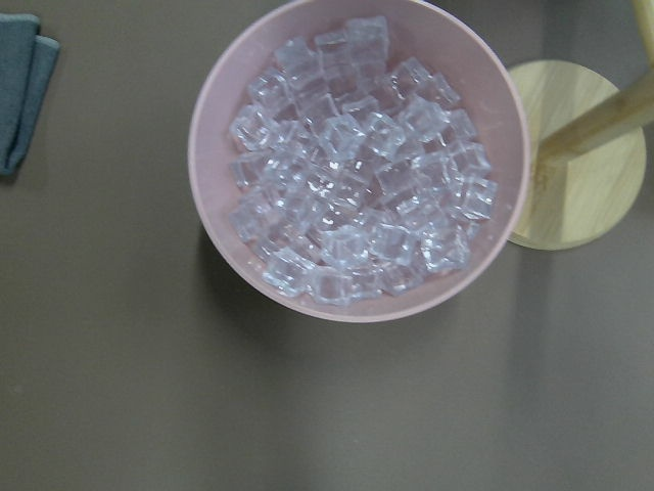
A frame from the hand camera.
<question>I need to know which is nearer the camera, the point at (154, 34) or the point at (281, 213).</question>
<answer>point at (281, 213)</answer>
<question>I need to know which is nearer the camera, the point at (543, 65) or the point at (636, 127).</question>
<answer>point at (636, 127)</answer>
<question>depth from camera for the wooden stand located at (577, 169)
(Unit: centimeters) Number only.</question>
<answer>36.8</answer>
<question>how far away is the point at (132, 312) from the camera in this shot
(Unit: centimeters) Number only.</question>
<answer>36.2</answer>
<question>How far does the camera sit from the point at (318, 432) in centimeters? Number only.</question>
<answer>35.9</answer>
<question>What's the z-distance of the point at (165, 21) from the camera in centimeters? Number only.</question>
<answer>38.1</answer>
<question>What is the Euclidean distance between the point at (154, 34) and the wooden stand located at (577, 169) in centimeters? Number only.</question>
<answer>35.2</answer>
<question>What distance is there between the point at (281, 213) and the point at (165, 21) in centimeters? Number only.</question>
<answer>19.9</answer>
